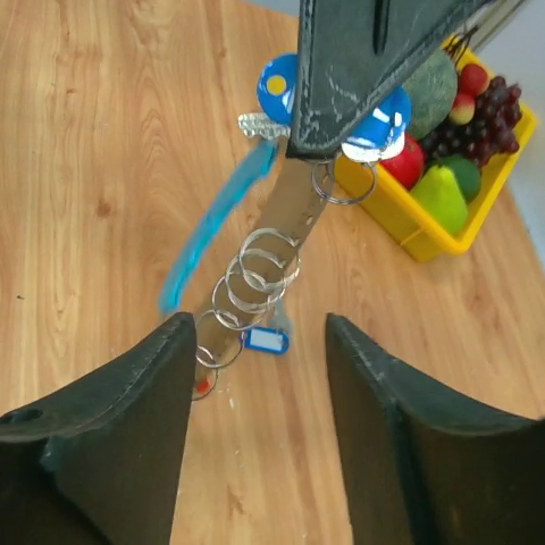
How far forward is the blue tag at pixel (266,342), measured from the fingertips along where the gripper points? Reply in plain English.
I'd say 0.145 metres.
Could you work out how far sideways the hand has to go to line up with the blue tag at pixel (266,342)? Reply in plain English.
For the blue tag at pixel (266,342): 0.006 metres to the right.
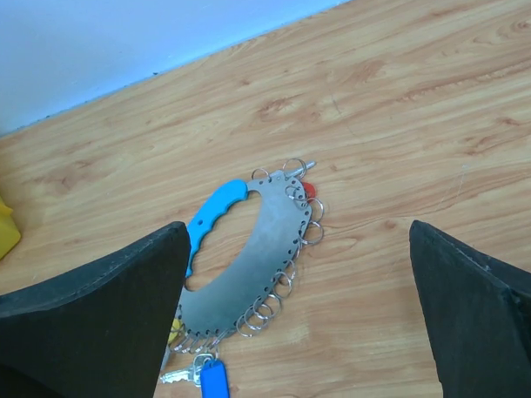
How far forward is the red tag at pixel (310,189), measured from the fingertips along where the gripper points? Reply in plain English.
I'd say 0.149 metres.
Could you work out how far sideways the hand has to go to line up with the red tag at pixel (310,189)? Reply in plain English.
For the red tag at pixel (310,189): 0.015 metres to the right.
